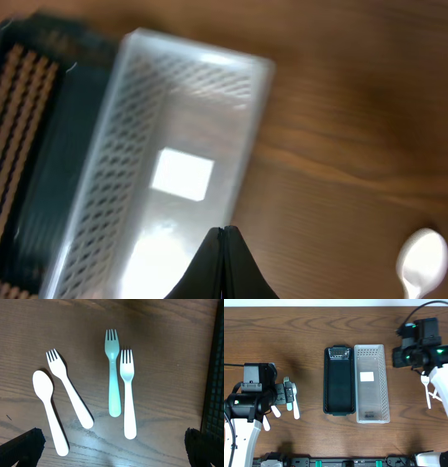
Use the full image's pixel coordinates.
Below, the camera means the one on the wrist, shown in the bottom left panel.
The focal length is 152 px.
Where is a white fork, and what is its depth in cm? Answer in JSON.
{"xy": [128, 396], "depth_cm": 27.8}
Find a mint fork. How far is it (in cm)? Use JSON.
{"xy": [111, 379], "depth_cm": 27.9}
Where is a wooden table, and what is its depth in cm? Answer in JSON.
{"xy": [4, 337], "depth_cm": 27.8}
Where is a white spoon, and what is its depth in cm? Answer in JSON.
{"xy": [48, 413], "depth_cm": 27.6}
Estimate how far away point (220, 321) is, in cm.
26.6
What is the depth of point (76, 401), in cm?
27.7
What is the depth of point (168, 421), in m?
0.282
